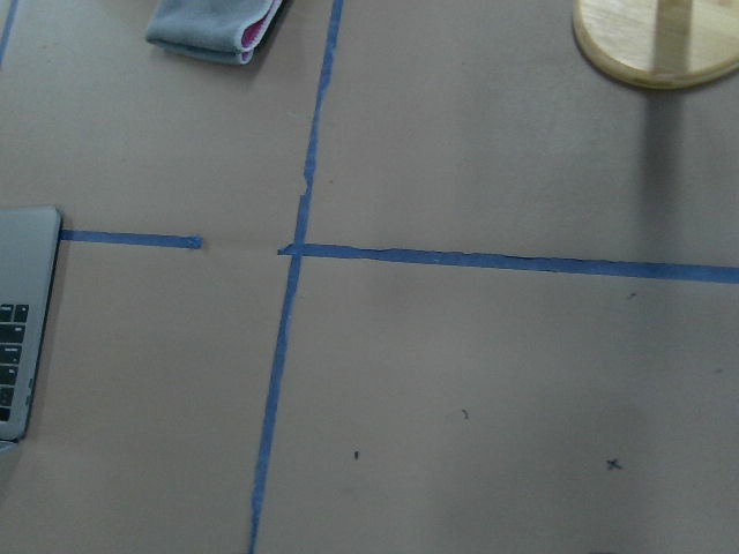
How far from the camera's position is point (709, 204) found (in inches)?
13.50

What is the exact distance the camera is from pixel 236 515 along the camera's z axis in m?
0.39

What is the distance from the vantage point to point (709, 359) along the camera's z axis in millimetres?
325

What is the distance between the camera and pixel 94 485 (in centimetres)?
43.6

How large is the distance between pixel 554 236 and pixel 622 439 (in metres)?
0.14

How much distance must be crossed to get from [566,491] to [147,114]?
1.547ft

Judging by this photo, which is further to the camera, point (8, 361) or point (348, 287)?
point (8, 361)

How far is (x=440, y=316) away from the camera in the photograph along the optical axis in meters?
0.38

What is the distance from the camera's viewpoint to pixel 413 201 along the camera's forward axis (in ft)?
1.33

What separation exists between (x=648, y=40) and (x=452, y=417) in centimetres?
29.2

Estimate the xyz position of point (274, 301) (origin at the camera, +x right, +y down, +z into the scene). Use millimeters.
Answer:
(-76, 21, 422)

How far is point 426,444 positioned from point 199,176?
0.30 meters

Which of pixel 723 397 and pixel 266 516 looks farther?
pixel 266 516

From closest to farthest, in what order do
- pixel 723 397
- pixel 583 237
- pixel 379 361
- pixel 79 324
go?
pixel 723 397 < pixel 583 237 < pixel 379 361 < pixel 79 324

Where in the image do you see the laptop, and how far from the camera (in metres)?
(17,335), 0.483 metres

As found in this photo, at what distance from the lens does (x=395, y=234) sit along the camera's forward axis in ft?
1.32

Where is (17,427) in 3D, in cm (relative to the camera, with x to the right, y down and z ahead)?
(-30.6, 13.2, 46.0)

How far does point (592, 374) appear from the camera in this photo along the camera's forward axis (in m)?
0.34
